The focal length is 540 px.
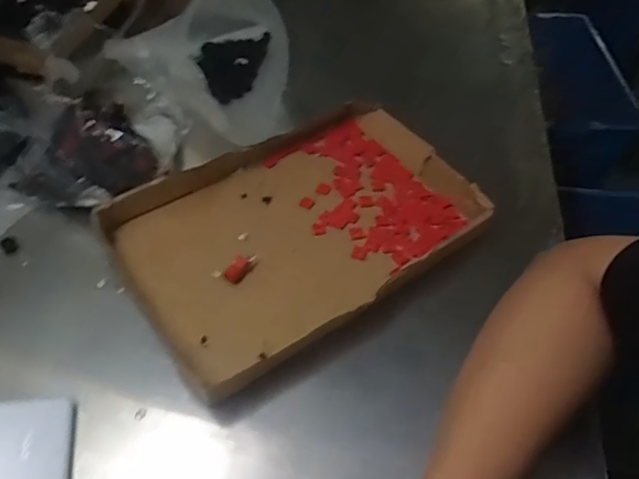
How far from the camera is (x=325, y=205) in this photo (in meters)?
0.56

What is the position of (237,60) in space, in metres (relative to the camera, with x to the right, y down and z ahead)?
(-0.107, -0.234, 0.712)

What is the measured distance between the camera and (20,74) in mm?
638

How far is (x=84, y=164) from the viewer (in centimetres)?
51.9

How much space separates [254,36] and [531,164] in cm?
41.5

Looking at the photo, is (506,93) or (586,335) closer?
(586,335)

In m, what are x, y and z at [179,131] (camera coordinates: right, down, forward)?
(-0.133, -0.103, 0.517)

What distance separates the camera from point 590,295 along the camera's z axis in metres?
0.38

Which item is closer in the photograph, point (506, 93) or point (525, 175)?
point (525, 175)

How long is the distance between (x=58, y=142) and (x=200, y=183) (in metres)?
0.14

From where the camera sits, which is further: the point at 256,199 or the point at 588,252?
the point at 256,199

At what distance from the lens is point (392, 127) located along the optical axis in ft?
2.02

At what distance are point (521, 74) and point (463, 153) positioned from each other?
0.419ft

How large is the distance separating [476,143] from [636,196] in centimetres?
69.0

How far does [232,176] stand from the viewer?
0.57m

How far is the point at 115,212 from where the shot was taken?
52.1 centimetres

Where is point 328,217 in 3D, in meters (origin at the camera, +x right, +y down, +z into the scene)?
(0.009, -0.022, 0.537)

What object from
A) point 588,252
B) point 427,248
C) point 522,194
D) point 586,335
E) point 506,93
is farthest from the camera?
point 506,93

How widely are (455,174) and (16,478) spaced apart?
1.477 feet

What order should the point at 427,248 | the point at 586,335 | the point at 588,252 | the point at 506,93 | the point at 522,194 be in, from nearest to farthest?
the point at 586,335, the point at 588,252, the point at 427,248, the point at 522,194, the point at 506,93

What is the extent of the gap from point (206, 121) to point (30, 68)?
0.742 feet

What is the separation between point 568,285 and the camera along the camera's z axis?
1.265 ft

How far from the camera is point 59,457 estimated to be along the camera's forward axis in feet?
1.29
